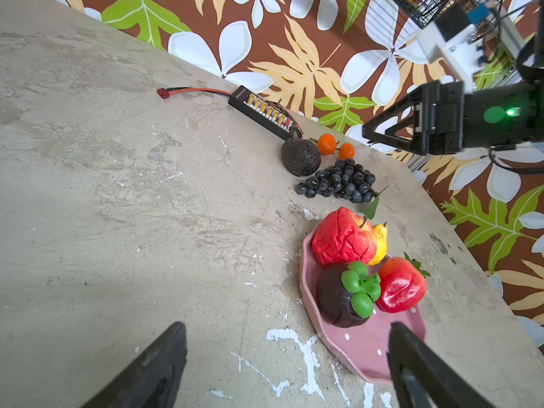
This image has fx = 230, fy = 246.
Operator: What about the fruit bowl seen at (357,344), within 450 millimeters of the jaw tips? Write 1 for yes and 0 for no.
Robot: 1
Operator: How far does the red apple seen at (345,238) sit to either side of the jaws? Reply in plain English.
Robot: Approximately 66 millimeters to the right.
Operator: Along the approach direction, how far is the red apple seen at (345,238) past the fingertips? Reply in plain English.
Robot: 155 millimeters from the fingertips.
